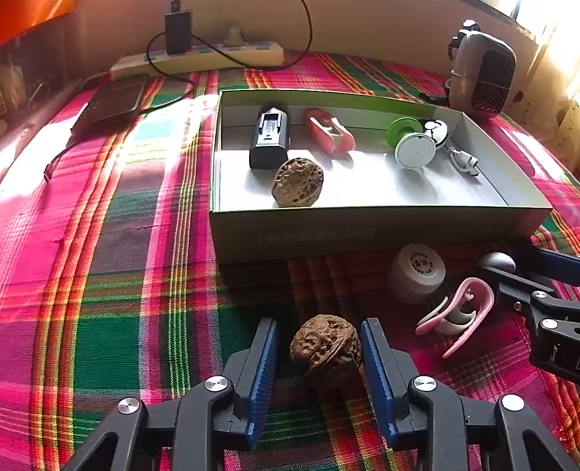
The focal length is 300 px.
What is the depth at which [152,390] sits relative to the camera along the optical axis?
104 mm

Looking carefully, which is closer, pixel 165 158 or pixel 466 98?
pixel 165 158

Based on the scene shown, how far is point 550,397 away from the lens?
101 mm

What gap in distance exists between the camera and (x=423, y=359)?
0.122 m

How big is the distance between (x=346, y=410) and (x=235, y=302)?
70 mm

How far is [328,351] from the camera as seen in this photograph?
0.102 metres

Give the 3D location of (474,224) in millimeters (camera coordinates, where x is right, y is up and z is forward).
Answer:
(113, 8, 158)

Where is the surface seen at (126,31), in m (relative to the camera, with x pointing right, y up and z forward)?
(-0.301, 0.368, 0.382)

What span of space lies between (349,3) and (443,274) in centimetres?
53.6

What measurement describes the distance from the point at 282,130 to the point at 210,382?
0.575 feet

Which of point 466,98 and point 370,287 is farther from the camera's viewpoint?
point 466,98

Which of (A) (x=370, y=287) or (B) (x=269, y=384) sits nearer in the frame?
(B) (x=269, y=384)

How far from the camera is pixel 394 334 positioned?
0.131 metres

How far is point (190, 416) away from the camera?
0.208ft

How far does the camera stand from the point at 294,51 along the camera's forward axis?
1.545 feet

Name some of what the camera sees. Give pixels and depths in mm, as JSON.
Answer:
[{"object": "dark flat slab", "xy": [112, 103], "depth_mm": 260}, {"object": "brown walnut", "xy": [327, 348], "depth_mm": 103}, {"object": "open box", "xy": [366, 231], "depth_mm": 147}]

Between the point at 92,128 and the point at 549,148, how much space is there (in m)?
0.974

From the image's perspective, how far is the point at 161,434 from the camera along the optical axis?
62 millimetres
